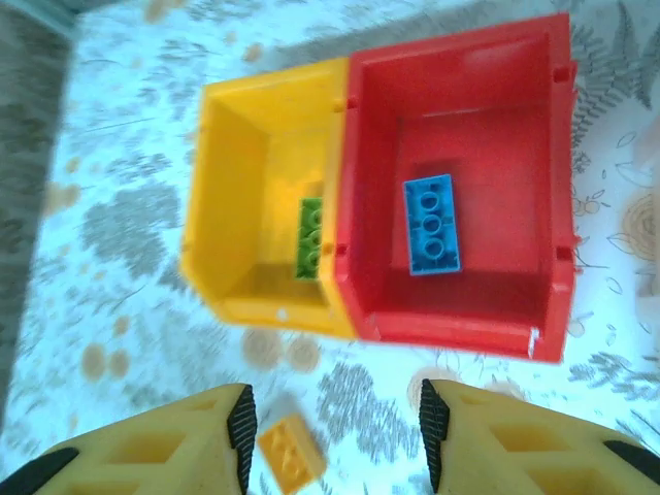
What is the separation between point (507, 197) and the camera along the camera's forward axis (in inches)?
10.60

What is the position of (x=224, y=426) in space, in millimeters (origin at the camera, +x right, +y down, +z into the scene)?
(-20, 32, 72)

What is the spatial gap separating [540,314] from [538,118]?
0.131 metres

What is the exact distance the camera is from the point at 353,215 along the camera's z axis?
235 mm

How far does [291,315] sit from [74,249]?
0.330 metres

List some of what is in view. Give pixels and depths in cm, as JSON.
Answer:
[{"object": "small orange brick", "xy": [289, 456], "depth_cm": 29.1}, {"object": "red bin", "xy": [495, 134], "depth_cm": 27.8}, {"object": "yellow bin", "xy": [258, 155], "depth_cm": 34.4}]

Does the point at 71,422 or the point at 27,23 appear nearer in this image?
the point at 71,422

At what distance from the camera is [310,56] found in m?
0.360

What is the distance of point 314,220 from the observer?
1.001ft

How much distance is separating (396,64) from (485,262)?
0.456ft

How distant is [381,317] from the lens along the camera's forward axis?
0.252 m

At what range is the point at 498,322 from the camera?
22.3 centimetres

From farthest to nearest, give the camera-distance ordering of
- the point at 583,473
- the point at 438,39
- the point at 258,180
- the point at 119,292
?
the point at 119,292, the point at 258,180, the point at 438,39, the point at 583,473

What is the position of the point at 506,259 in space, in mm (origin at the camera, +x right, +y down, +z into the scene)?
(114, 8, 264)

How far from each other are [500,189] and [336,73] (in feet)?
0.436

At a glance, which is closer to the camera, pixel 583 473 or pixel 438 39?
pixel 583 473

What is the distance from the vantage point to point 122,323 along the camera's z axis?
41.4 centimetres

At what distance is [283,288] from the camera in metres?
0.334
